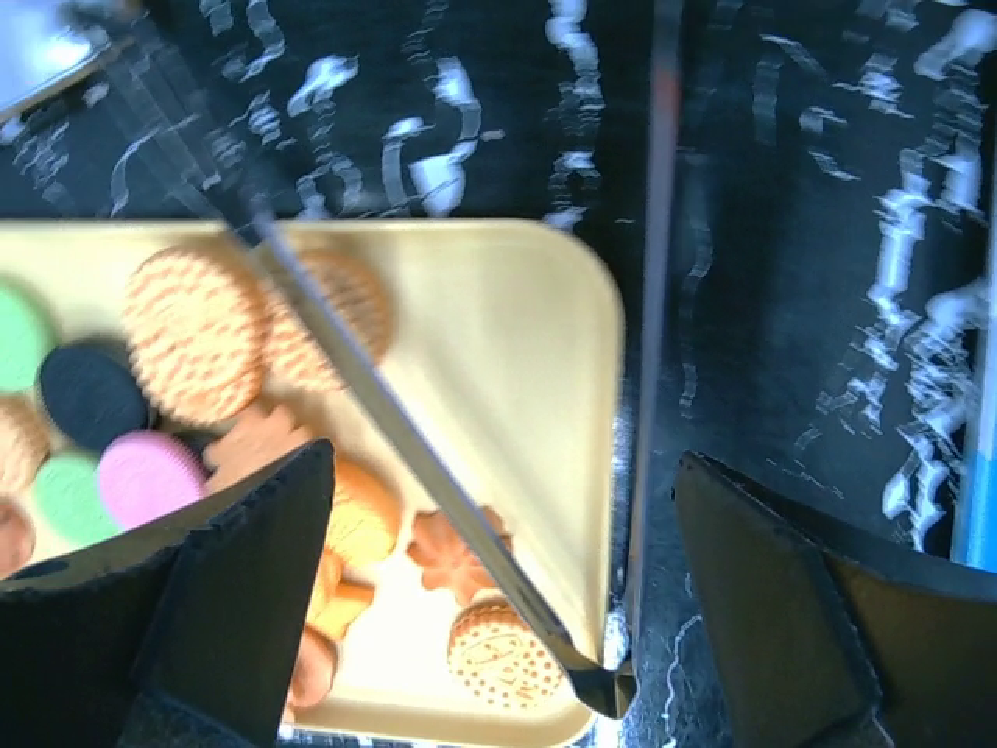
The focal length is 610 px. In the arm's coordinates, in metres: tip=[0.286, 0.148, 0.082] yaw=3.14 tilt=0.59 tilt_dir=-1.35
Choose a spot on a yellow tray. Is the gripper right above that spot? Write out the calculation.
Yellow tray: at (503, 359)
Spot straight below the gripper: (528, 379)
Offset right in the image ≈ -0.009 m
Offset up in the image ≈ 0.008 m
Image right, in the arm's axes = (cos(yaw), sin(yaw)) = (cos(3.14), sin(3.14)) = (-1.000, 0.002)
Image up, in the arm's axes = (-sin(yaw), cos(yaw)) = (-0.002, -1.000)
Move = offset right · image right + offset up · image up = -0.009 · (-1.000, 0.002) + 0.008 · (-0.002, -1.000) = (0.009, -0.008) m
New position = tip + move = (0.286, 0.148) + (0.009, -0.008) = (0.295, 0.140) m
Distance to move = √(0.009² + (-0.008)²) = 0.012 m
Lined up (within 0.02 m)? 0.012 < 0.02, so yes
